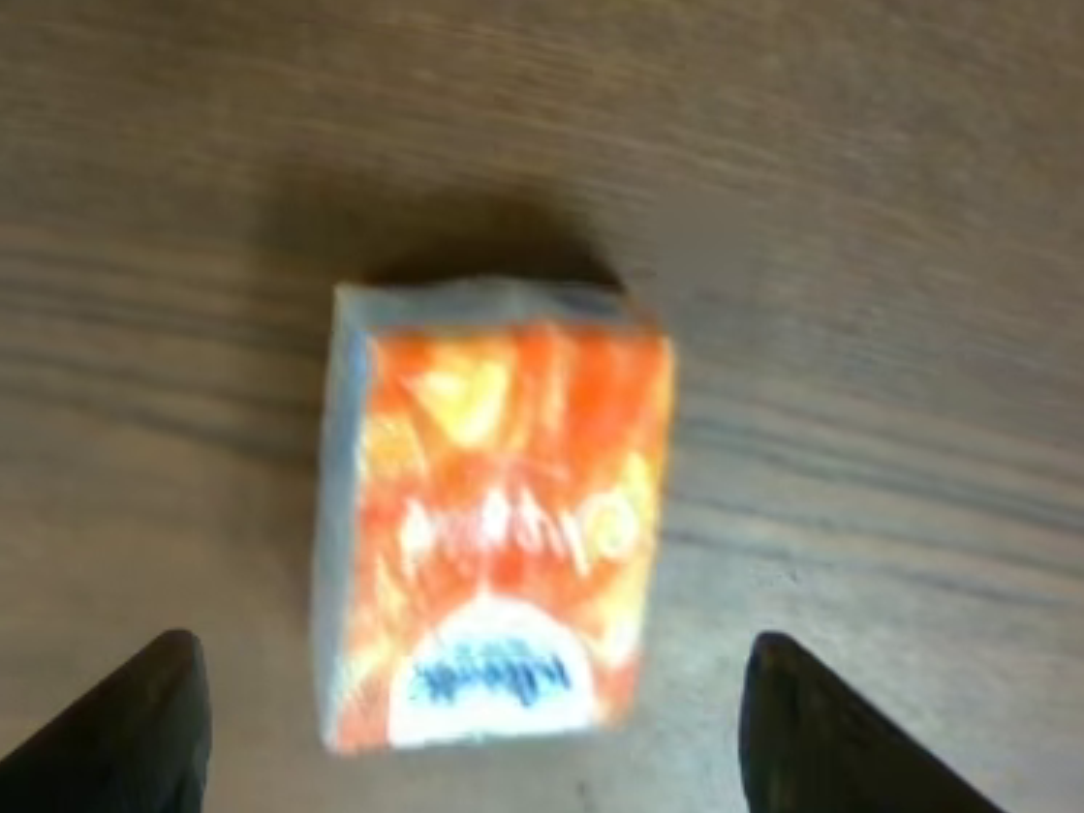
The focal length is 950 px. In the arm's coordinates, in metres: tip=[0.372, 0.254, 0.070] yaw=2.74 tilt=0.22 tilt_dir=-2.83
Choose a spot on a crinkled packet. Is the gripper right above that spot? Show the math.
Crinkled packet: pixel (501, 376)
Where the gripper would land: (408, 485)
Gap right in the picture ≈ 0.014 m
Gap up in the picture ≈ 0.016 m
Picture right, in the arm's axes = (cos(yaw), sin(yaw)) = (cos(2.74), sin(2.74)) = (-0.920, 0.391)
Picture up, in the arm's axes = (-sin(yaw), cos(yaw)) = (-0.391, -0.920)
Move = gap right × picture right + gap up × picture up = 0.014 × (-0.920, 0.391) + 0.016 × (-0.391, -0.920) = (-0.019, -0.009) m
New position = tip + move = (0.372, 0.254) + (-0.019, -0.009) = (0.353, 0.245) m
Length of the move = √((-0.019)² + (-0.009)²) = 0.021 m
Lined up (within 0.02 m)? 0.021 ≥ 0.02, so no
